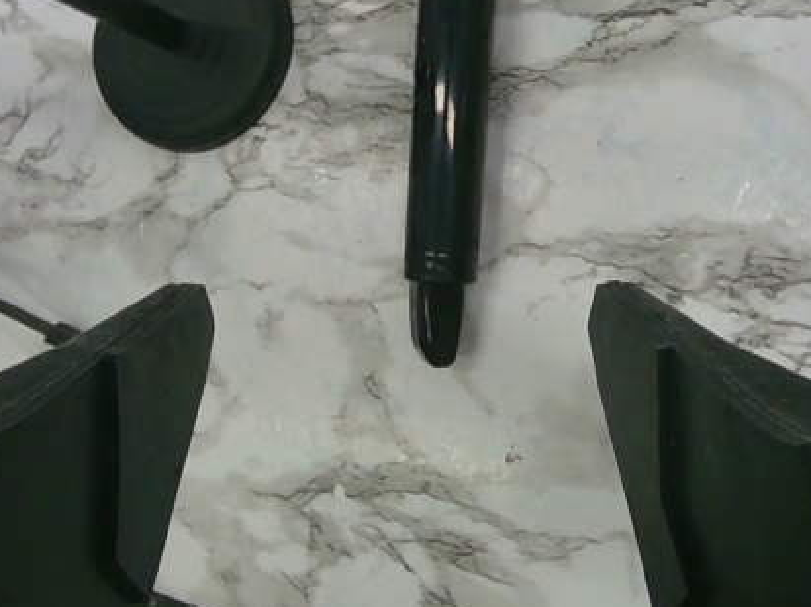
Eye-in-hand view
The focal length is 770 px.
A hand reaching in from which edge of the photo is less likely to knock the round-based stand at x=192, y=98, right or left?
Right.
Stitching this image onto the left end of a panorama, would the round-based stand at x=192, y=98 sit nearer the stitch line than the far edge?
No.
